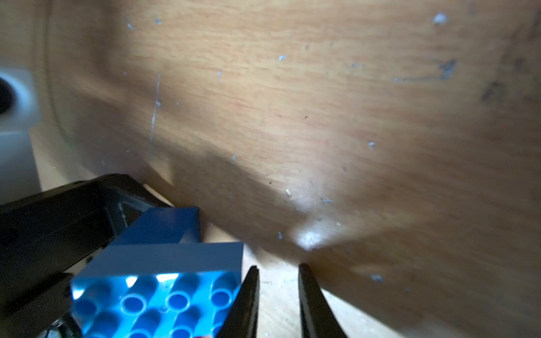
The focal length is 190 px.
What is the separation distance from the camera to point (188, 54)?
4.20 inches

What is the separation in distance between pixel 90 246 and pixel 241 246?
12.9 cm

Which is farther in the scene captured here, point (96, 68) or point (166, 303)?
point (96, 68)

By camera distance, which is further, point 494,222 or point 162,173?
point 162,173

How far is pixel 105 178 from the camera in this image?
0.474 feet

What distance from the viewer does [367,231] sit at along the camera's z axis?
0.255 ft

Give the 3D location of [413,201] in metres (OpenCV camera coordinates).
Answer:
(0.050, 0.011, 0.068)

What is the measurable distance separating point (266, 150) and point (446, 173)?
0.225 feet

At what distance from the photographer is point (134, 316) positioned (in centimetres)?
8.2

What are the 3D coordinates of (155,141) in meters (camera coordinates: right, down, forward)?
(-0.085, -0.018, 0.136)

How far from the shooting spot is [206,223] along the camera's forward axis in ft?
0.41

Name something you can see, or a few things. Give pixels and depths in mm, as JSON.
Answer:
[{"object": "joined dark blue brick", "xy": [166, 225], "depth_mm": 113}]

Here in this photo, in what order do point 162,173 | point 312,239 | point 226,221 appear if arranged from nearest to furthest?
point 312,239 < point 226,221 < point 162,173

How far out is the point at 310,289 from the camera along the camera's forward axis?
77 mm

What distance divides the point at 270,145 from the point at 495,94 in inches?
2.99

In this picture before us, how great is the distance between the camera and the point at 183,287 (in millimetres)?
78

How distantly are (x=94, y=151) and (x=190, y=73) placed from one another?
157 millimetres

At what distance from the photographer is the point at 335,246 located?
0.09m
